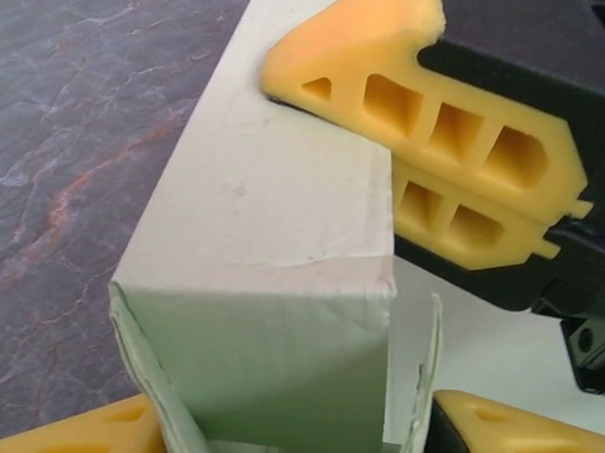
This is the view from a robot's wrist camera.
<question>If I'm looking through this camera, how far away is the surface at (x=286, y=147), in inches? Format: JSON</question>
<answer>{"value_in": 3.5}</answer>
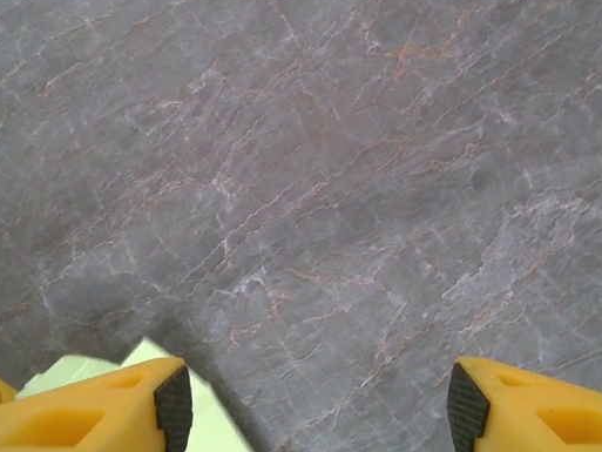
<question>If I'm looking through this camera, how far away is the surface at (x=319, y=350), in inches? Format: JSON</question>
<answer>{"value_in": 10.7}</answer>
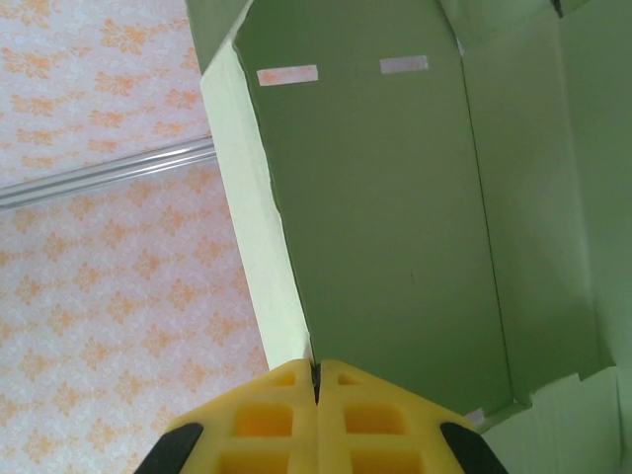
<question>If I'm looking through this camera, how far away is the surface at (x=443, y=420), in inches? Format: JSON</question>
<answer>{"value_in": 2.5}</answer>
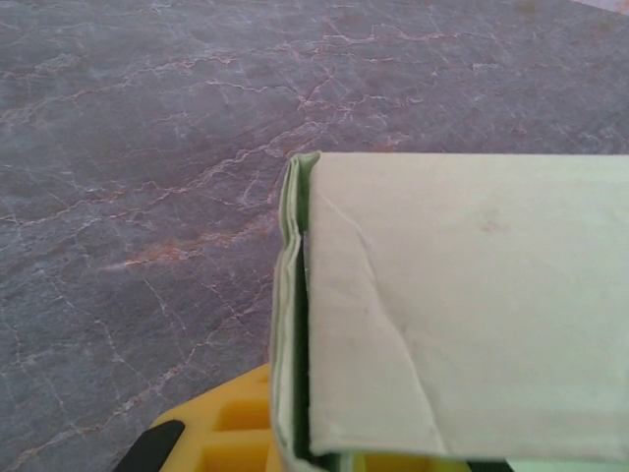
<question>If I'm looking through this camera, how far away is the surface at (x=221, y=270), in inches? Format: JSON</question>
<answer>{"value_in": 6.7}</answer>
